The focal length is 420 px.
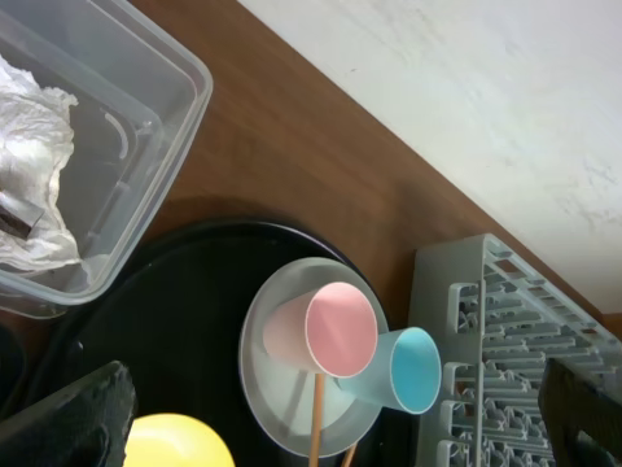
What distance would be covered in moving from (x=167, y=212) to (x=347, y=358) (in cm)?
20.0

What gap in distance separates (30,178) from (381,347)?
296mm

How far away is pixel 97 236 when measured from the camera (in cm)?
33.0

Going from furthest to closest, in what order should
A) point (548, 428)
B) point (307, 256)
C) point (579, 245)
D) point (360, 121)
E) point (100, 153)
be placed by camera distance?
point (579, 245), point (360, 121), point (307, 256), point (100, 153), point (548, 428)

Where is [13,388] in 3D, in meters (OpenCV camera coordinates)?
(-0.188, 0.098, 0.277)

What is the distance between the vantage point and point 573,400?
0.080 m

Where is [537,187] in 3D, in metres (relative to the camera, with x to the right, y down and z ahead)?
(0.364, -0.074, 0.652)

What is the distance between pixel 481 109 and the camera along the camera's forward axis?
1.784ft

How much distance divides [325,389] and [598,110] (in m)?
0.469

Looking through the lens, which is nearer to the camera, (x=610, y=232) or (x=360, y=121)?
(x=360, y=121)

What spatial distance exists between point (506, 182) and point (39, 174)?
2.035 ft

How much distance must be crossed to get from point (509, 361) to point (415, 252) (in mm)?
238

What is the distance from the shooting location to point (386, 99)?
0.567 m

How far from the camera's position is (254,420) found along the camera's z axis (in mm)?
374

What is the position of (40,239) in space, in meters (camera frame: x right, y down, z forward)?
(-0.182, 0.004, 0.296)

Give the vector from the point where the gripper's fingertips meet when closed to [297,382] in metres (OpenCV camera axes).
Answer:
(-0.018, 0.110, 0.313)

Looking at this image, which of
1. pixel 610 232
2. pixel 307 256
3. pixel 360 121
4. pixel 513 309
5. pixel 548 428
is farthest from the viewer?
pixel 610 232

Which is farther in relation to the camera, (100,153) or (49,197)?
(100,153)

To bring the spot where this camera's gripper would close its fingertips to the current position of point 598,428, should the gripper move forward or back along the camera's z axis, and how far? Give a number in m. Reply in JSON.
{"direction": "back", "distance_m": 0.023}

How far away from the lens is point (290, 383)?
15.90 inches

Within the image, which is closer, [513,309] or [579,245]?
[513,309]

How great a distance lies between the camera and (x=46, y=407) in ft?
0.242

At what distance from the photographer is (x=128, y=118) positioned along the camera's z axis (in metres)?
0.367

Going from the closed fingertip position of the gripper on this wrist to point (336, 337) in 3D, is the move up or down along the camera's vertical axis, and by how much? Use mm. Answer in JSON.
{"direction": "down", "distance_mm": 52}

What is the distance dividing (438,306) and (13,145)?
1.461 feet

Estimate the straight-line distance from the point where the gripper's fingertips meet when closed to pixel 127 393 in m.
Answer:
0.047

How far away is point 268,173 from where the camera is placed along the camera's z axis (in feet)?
1.497
